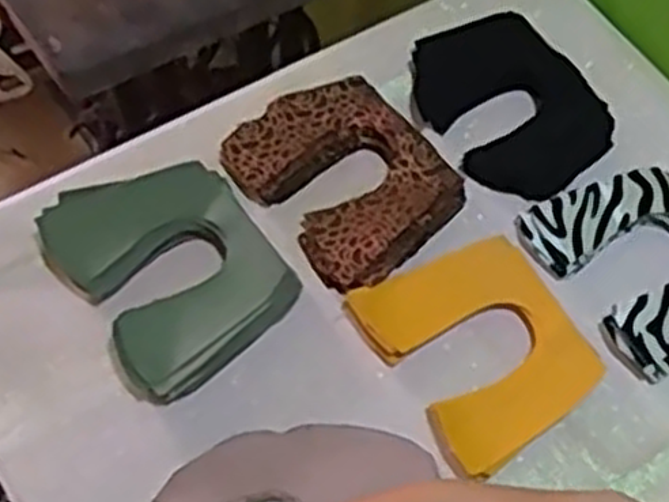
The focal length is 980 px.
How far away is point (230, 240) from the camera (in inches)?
27.53

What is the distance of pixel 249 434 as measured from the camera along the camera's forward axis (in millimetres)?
653

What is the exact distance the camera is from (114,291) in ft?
2.320

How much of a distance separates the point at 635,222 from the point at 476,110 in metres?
0.162

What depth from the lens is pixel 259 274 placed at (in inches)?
26.67

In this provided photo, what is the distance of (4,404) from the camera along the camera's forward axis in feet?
2.211

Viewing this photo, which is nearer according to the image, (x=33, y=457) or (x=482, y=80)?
(x=33, y=457)

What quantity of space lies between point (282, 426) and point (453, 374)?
12.9 cm

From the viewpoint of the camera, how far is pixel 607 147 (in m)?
0.776

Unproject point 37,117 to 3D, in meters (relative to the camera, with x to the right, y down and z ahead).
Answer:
(-0.510, -0.226, 1.787)

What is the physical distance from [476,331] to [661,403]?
0.141m

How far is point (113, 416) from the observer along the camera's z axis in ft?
2.176

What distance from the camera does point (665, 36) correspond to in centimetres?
83.9

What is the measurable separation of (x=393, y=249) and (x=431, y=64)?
18.6 cm

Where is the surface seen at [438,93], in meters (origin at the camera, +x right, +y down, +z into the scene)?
(0.086, -0.127, 0.807)

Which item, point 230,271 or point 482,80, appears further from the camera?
point 482,80

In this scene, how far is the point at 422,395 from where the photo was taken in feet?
2.266

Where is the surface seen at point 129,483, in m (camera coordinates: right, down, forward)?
(-0.132, 0.152, 0.637)

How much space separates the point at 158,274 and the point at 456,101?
10.89 inches

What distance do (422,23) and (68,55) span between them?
0.959 ft
